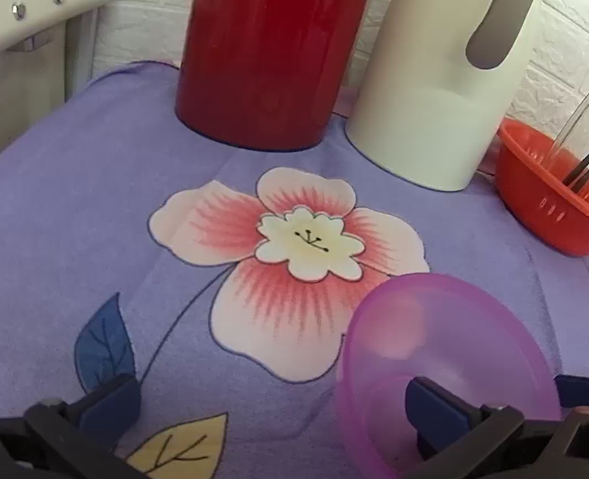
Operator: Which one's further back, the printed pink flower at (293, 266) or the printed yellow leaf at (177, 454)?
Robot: The printed pink flower.
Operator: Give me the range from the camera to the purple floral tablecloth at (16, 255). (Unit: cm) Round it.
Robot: 17 centimetres.
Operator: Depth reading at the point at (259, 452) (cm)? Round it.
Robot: 14 centimetres.
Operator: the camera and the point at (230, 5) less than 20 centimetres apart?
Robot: Nope.
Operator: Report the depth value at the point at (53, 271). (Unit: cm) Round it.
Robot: 17 centimetres.
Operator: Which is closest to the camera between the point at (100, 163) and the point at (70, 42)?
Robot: The point at (100, 163).
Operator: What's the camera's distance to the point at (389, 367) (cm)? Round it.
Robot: 17 centimetres.
